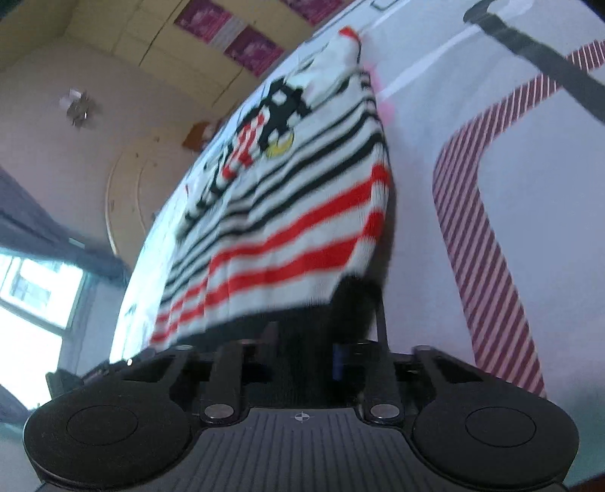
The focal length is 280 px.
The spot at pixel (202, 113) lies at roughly 234.1 cm from the camera.
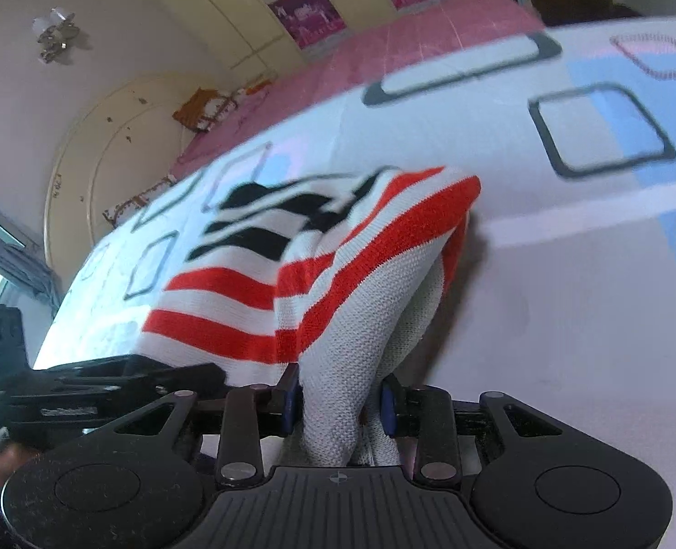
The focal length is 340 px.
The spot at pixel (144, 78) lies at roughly 150.8 cm from the camera.
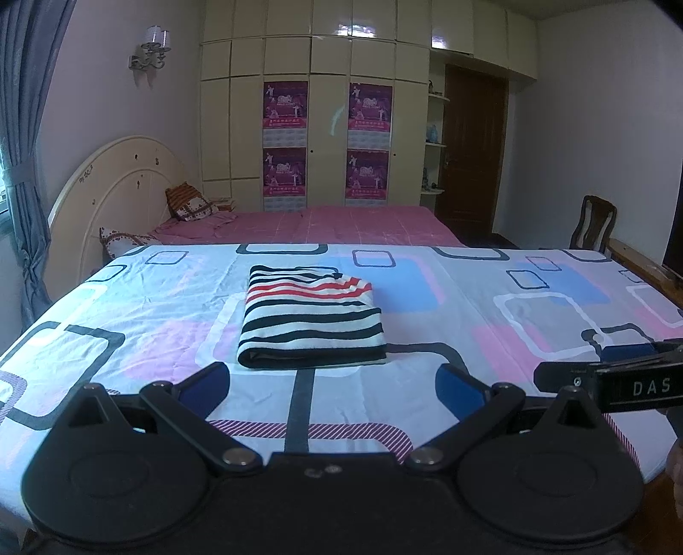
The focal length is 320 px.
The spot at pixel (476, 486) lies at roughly 4.8 cm from the camera.
